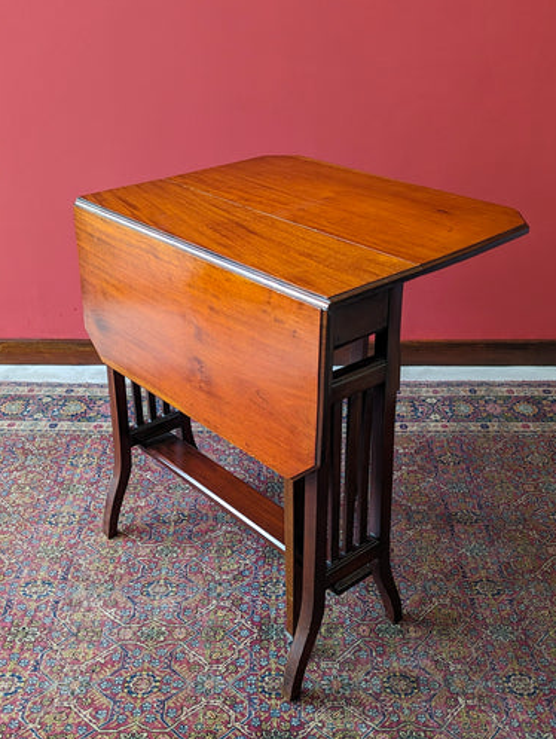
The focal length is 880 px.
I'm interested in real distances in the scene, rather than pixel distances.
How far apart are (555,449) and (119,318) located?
4.62 ft

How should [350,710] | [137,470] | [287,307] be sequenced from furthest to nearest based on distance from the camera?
[137,470], [350,710], [287,307]

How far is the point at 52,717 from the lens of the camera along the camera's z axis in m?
1.73

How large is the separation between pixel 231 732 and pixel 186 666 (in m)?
0.20

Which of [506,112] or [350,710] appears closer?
[350,710]

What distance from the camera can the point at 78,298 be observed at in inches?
120

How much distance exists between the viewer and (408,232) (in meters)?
1.58

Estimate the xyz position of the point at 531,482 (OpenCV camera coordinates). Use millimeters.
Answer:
(706, 315, 2454)

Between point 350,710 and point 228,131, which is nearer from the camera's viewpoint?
point 350,710

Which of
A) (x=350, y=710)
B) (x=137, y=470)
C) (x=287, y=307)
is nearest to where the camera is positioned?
(x=287, y=307)

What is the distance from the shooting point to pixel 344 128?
284 centimetres

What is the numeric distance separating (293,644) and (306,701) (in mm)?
131

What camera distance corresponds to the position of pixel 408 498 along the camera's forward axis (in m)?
2.40

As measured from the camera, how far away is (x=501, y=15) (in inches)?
106

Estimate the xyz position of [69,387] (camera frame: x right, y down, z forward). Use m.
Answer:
(-0.71, 0.06, 2.98)

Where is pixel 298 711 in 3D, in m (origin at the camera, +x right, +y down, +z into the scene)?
(0.04, 0.68, 1.74)

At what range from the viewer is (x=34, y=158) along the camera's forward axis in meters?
2.89

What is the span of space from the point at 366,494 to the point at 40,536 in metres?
0.94

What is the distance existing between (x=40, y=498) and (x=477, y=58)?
1.85 meters

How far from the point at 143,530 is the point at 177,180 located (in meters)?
0.90

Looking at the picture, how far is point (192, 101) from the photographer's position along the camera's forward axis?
9.26ft

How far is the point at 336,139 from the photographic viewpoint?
2852 mm

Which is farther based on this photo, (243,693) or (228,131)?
(228,131)
